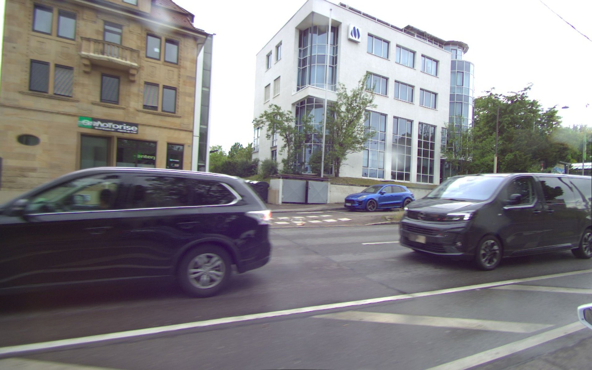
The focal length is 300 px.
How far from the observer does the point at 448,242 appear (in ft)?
18.7

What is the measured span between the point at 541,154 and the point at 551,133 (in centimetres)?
624

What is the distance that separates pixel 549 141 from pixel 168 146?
132 ft

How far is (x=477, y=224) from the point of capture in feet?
18.4

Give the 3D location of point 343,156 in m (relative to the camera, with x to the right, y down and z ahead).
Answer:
(3.98, -2.56, 26.63)

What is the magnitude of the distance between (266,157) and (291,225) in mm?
17142

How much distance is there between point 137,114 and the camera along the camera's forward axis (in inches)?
768

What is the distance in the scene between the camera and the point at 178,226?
381 centimetres

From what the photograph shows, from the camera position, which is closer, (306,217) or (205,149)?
(306,217)

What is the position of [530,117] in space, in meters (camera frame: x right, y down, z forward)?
(29.33, -8.51, 38.31)

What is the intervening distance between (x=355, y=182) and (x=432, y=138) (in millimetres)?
14826

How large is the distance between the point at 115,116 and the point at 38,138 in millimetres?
6152

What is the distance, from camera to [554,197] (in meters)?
6.58

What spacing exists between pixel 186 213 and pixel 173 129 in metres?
18.5

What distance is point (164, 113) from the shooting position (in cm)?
2024

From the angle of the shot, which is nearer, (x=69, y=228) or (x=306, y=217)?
(x=69, y=228)

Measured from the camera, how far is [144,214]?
3.71 metres

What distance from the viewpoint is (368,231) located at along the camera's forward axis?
945 centimetres

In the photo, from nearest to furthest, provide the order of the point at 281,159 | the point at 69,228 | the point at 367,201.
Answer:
the point at 69,228, the point at 367,201, the point at 281,159

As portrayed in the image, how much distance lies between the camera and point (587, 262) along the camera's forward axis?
6.03 m

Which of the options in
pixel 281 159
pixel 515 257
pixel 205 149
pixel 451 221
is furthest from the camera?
pixel 205 149

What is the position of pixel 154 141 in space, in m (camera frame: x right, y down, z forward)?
(-9.48, -2.88, 20.03)

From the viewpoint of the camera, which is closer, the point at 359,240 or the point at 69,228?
the point at 69,228
